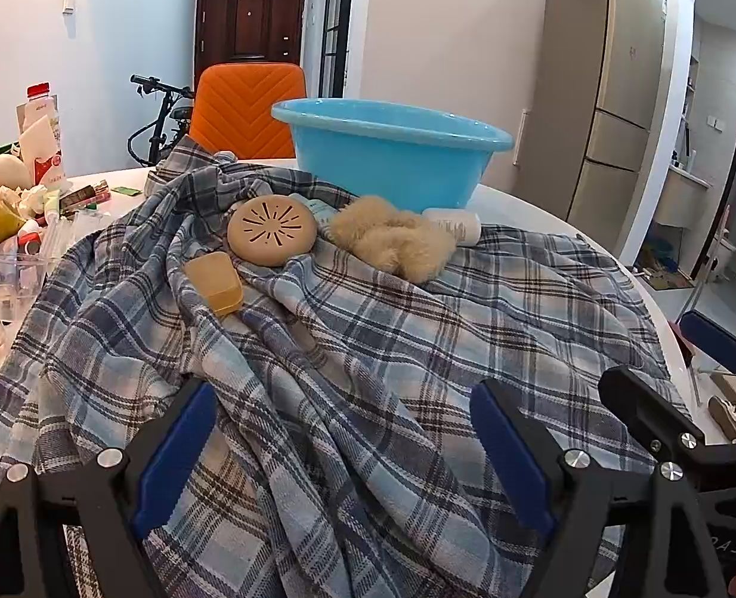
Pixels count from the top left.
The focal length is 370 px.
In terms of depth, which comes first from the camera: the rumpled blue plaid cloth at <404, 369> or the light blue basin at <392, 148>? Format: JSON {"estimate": "rumpled blue plaid cloth"}
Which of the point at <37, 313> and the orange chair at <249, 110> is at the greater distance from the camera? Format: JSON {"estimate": "orange chair at <249, 110>"}
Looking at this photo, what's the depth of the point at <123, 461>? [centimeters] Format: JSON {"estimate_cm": 6.5}
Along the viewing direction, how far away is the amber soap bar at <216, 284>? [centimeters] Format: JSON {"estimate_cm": 24.6}
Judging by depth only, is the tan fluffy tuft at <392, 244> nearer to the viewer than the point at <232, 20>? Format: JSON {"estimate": true}
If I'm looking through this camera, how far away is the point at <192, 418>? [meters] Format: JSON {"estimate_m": 0.090}
